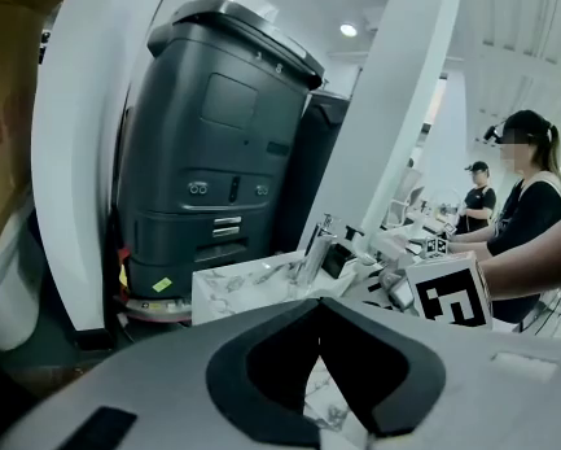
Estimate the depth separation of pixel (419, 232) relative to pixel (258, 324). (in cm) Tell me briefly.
Subtracting the depth of pixel (258, 324) from that of pixel (419, 232) gives 87.9 cm.
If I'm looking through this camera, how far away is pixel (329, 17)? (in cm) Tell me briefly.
Pixel (329, 17) is at a depth of 315.8 cm.
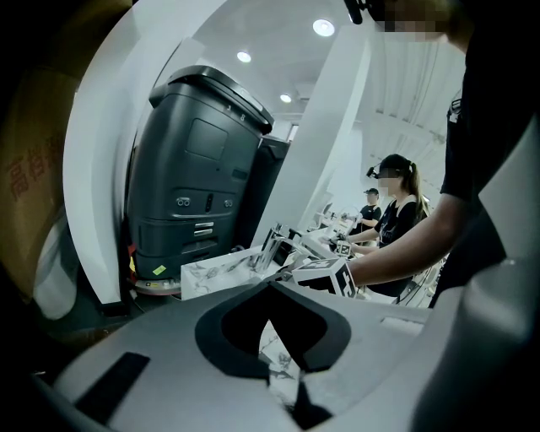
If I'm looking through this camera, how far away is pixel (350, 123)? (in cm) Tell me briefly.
Pixel (350, 123) is at a depth of 59.1 cm.
